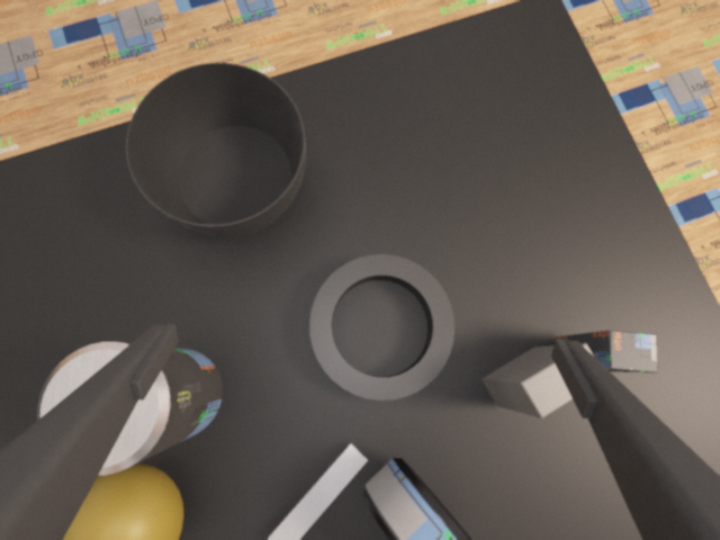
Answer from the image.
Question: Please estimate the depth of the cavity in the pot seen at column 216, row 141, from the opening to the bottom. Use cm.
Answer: 6.4 centimeters

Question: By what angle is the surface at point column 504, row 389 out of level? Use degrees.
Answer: 90 degrees

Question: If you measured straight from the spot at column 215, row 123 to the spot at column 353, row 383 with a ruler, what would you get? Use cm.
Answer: 23.9 centimeters

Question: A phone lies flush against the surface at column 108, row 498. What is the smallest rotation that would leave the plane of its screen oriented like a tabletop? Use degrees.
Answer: 37 degrees

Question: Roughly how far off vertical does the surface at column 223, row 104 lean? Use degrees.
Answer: 18 degrees

